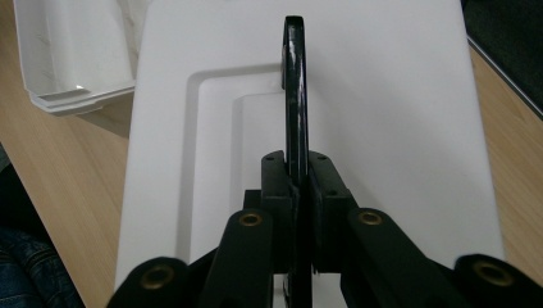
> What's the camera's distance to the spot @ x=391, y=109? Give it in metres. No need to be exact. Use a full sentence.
The camera sees the spot @ x=391, y=109 at a depth of 0.14 meters.
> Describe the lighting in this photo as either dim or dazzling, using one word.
dim
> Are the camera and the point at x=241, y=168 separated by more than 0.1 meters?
Yes.
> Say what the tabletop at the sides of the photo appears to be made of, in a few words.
light wood or wood laminate
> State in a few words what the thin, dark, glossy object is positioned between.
the black gripper's two jaws
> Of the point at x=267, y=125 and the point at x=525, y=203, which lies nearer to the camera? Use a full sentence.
In the depth comparison of the point at x=267, y=125 and the point at x=525, y=203, the closer one is the point at x=267, y=125.
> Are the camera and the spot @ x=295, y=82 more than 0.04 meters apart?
Yes.
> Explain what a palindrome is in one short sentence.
A palindrome is a word or phrase that reads the same forwards and backwards.
